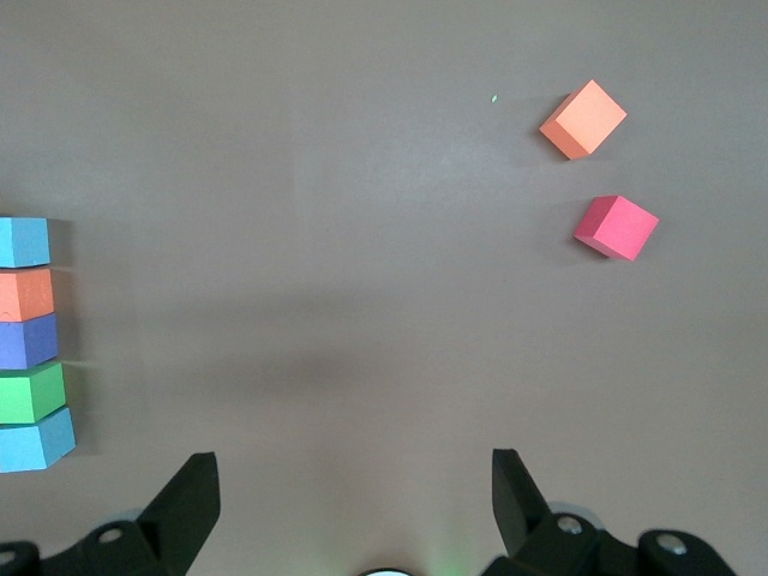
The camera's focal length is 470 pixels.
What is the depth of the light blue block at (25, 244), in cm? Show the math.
Real size ≈ 6.0 cm
Edge pixels: (25, 217), (25, 266)
Apparent size = 266 − 217 = 49 px
Depth = focal length × real size ÷ apparent size = 470 × 6.0 ÷ 49 = 57.6 cm
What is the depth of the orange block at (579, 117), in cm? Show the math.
Real size ≈ 6.6 cm
Edge pixels: (564, 102), (603, 141)
Apparent size = √((603 − 564)² + (141 − 102)²) = 55 px
Depth = focal length × real size ÷ apparent size = 470 × 6.6 ÷ 55 = 56.4 cm
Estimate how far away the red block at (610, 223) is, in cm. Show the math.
Real size ≈ 8.0 cm
Edge pixels: (588, 210), (644, 244)
Apparent size = √((644 − 588)² + (244 − 210)²) = 66 px
Depth = focal length × real size ÷ apparent size = 470 × 8.0 ÷ 66 = 57.0 cm
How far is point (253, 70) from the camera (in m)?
0.584
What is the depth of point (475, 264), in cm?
62.9
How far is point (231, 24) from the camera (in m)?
0.575
